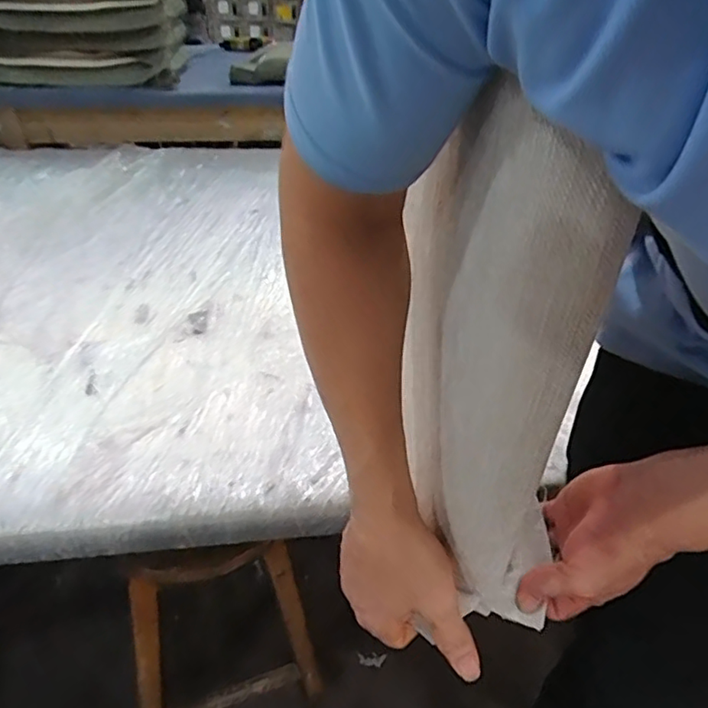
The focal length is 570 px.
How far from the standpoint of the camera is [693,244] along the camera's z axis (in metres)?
0.231

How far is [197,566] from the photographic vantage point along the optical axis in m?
0.665

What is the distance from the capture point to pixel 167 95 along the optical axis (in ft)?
4.546

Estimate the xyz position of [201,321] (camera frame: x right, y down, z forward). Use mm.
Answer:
(-201, -43, 747)

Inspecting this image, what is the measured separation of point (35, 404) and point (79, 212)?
56.4 cm

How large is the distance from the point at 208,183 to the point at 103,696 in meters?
1.012

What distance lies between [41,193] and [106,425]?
0.732 m

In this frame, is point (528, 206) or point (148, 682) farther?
point (148, 682)

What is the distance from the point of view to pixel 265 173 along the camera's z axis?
125.7cm

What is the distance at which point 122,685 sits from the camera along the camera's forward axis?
1.048m

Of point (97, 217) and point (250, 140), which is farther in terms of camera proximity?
point (250, 140)

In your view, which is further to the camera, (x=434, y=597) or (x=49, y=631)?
(x=49, y=631)

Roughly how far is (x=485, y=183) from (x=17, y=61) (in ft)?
4.912

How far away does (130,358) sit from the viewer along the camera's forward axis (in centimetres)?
67.2

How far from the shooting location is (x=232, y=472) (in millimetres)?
536

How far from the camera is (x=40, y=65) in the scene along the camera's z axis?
133.0cm

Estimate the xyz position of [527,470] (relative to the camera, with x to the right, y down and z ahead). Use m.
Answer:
(0.109, 0.073, 0.357)

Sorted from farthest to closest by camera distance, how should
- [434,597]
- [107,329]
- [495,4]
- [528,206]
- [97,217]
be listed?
[97,217], [107,329], [434,597], [528,206], [495,4]

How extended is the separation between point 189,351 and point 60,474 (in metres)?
0.218

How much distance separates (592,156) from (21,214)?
1023 mm

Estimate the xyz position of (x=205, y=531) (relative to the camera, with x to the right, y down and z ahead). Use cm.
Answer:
(-13.3, 16.0, 50.9)

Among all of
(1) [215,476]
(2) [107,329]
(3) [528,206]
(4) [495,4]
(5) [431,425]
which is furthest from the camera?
(2) [107,329]

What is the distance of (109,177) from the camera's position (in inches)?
46.94
